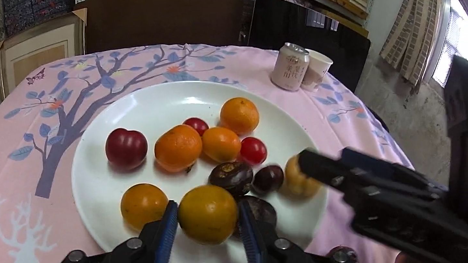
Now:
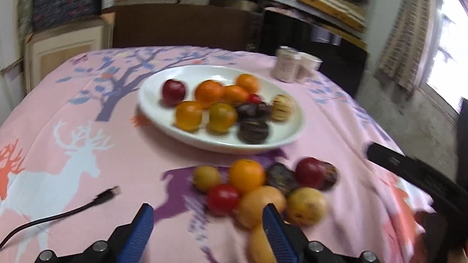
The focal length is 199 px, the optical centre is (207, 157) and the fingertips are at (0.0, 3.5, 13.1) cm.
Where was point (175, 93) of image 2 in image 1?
[127, 152]
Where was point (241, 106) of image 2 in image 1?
[233, 175]
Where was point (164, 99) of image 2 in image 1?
[112, 164]
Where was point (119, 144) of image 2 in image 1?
[61, 243]
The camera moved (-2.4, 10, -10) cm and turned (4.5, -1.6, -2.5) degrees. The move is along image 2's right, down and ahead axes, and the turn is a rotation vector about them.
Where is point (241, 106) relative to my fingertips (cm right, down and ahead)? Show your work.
Same point in image 1: (233, 175)
Lens distortion: small
With the camera's turn undone = (233, 175) rotated by (-4.5, 1.6, 2.5) degrees = (238, 192)
Disparity in y = 192 - 106 = 86 px
Pixels from centre = 192 - 157 = 35 px
Depth = (focal length × move down - pixels from centre × move ahead) / disparity = (199 × 10 - 35 × (-10)) / 86 = (1990 - (-350)) / 86 = 2340 / 86 = 27.2 cm
Right of the camera ≈ 4.9 cm
Down from the camera ≈ -7.3 cm
Offset = (right, down, depth) - fingertips = (4.9, -7.3, 27.2) - (0.0, 3.5, 13.1) = (4.9, -10.8, 14.1) cm
Would closing now pinch that exact spot? no
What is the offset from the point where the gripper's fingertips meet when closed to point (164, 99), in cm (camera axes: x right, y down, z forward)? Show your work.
Same point in image 1: (112, 164)
Lens distortion: small
With the camera's turn undone = (112, 164) rotated by (-4.5, 1.6, 2.5) degrees = (118, 176)
Disparity in y = 176 - 99 = 77 px
Pixels from centre = 176 - 157 = 19 px
Depth = (focal length × move down - pixels from centre × move ahead) / disparity = (199 × 10 - 19 × (-10)) / 77 = (1990 - (-190)) / 77 = 2180 / 77 = 28.3 cm
Right of the camera ≈ -6.3 cm
Down from the camera ≈ -8.6 cm
Offset = (right, down, depth) - fingertips = (-6.3, -8.6, 28.3) - (0.0, 3.5, 13.1) = (-6.3, -12.1, 15.2) cm
Would closing now pinch that exact spot? no
